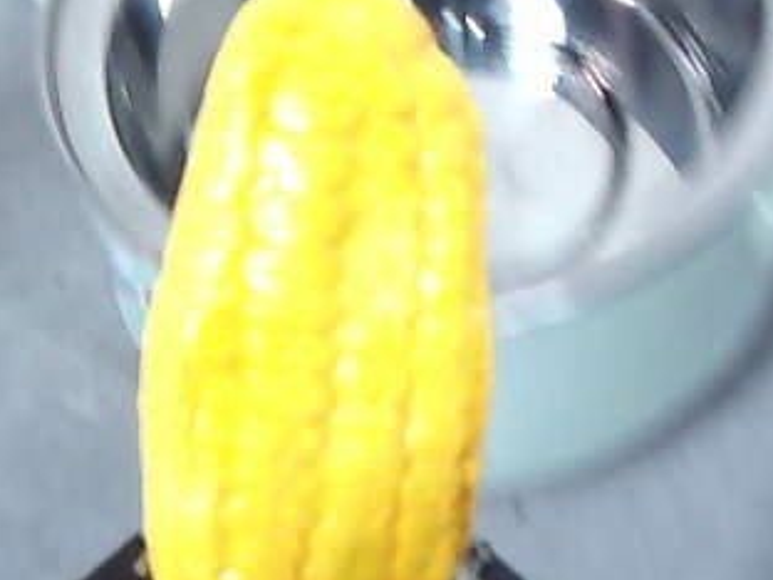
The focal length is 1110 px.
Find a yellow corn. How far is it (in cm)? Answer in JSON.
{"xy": [315, 343], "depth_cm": 10.6}
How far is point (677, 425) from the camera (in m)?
0.398
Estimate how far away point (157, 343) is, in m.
0.110
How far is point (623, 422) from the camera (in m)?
0.353
